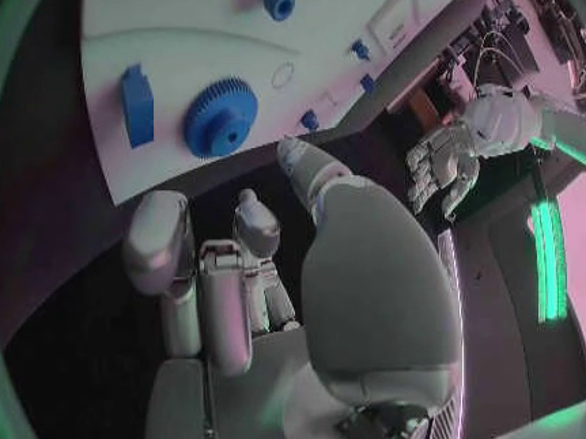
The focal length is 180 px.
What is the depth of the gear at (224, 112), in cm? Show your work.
True size ~ 5.7 cm
Edge pixels: (195, 156), (244, 83)
Size in the image = sqrt((244 - 195)**2 + (156 - 83)**2) = 88 px
Depth = focal length * true size / size in the image = 180 * 5.7 / 88 = 11.7 cm
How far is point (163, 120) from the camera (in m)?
0.088
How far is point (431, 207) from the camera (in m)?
2.562
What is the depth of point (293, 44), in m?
0.111
